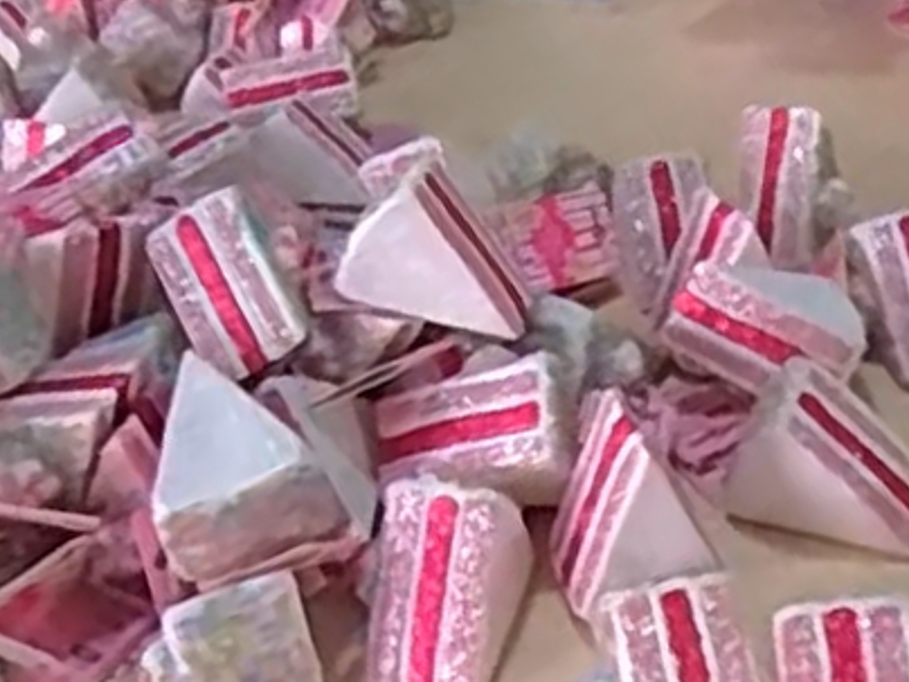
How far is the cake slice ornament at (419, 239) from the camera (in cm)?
67.8
